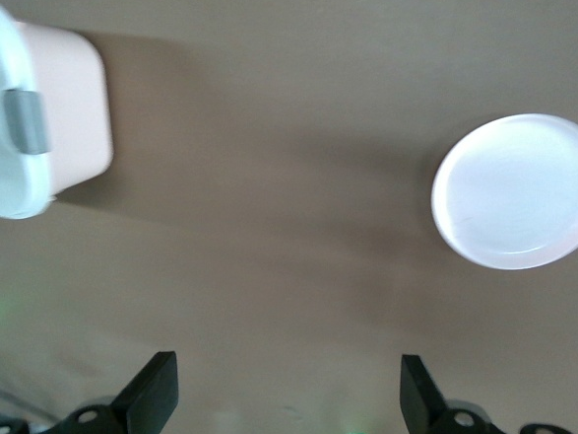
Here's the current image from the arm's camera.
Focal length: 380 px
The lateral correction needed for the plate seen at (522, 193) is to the right.
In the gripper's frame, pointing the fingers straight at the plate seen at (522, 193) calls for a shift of 25.4 centimeters right and 6.3 centimeters up.
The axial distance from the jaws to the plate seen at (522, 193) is 28.9 centimeters.
